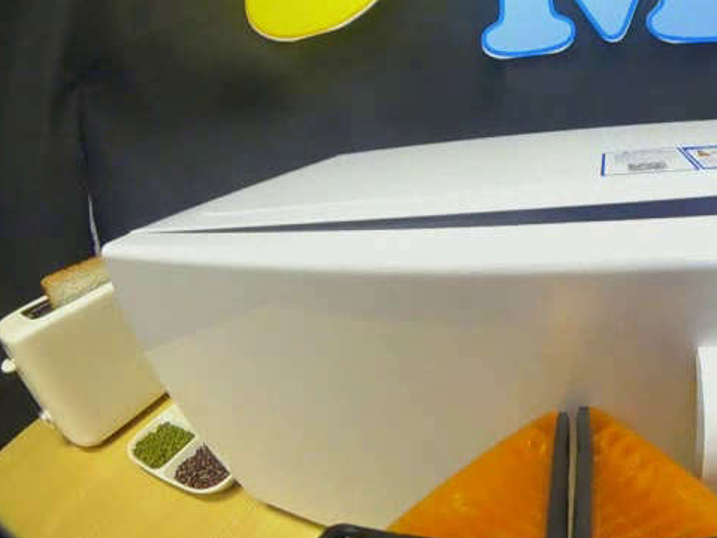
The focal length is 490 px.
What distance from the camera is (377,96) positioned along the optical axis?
60.2cm

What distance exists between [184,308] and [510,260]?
6.07 inches

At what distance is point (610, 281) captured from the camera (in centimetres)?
10.9

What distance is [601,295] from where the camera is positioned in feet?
0.370

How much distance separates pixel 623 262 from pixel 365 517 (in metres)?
0.233

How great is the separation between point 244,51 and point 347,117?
0.230 m

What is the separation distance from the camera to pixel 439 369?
0.498ft

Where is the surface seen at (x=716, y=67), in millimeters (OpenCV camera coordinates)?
(371, -258, 384)

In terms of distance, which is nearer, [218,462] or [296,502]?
[296,502]

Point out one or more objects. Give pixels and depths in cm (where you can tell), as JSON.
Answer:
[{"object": "white boxy microwave", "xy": [505, 336], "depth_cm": 13.3}, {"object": "white toaster", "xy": [76, 368]}]

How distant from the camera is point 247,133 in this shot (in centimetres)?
71.5

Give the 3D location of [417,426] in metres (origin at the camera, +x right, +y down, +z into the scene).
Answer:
(0.017, 0.066, 0.174)

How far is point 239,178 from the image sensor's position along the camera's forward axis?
0.743 metres

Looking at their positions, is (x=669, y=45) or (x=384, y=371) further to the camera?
(x=669, y=45)

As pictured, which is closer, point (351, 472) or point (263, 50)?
point (351, 472)

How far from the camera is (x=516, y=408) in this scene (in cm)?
14.6

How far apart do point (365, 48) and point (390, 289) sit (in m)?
0.553

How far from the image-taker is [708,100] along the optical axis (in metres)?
0.403
